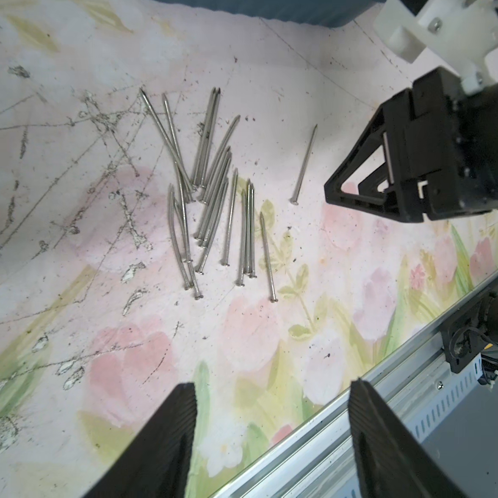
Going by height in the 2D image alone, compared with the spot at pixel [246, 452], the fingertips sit higher.
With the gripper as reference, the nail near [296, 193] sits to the right.
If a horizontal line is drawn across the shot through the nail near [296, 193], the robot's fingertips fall below it.
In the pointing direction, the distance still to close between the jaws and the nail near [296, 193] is 0.19 m.
